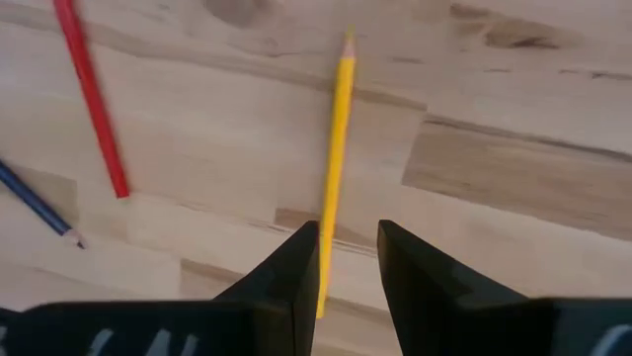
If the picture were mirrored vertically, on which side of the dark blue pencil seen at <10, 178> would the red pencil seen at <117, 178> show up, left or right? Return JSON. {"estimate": "right"}
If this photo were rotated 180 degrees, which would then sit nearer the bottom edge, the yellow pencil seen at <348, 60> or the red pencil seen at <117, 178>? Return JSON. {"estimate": "the yellow pencil"}
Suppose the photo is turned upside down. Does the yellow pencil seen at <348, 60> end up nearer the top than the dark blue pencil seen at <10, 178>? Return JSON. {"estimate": "no"}
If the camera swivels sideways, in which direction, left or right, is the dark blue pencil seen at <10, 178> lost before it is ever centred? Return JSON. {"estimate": "right"}
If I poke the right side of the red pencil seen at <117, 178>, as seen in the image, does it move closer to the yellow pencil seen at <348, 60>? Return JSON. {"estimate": "no"}
